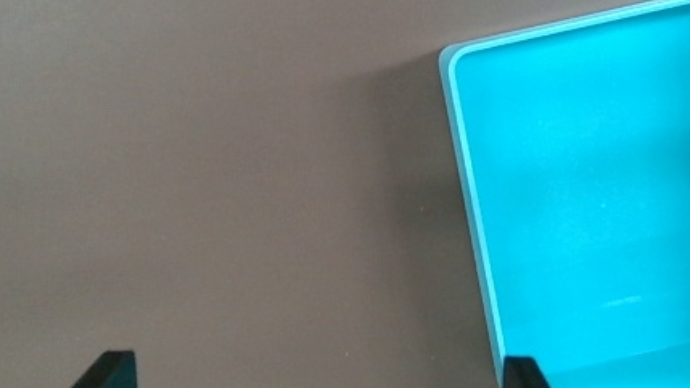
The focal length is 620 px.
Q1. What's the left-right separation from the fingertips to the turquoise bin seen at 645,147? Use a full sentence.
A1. The arm's lateral step to align the jaws with the turquoise bin seen at 645,147 is 9.5 in right.

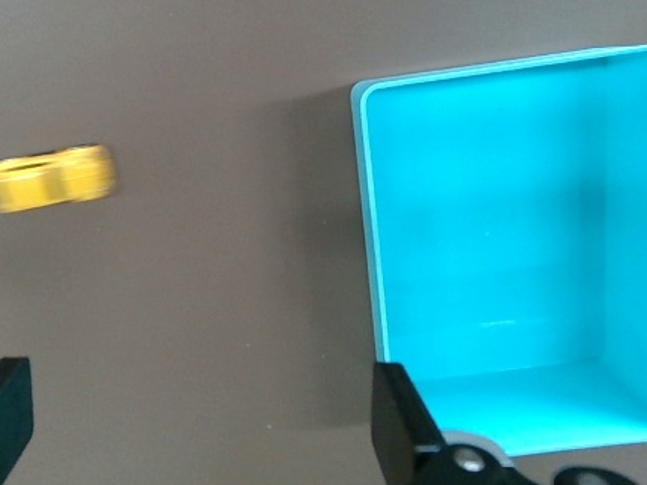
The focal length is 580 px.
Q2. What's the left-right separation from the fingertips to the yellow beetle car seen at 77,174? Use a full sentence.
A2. The arm's lateral step to align the jaws with the yellow beetle car seen at 77,174 is 5.2 in left.

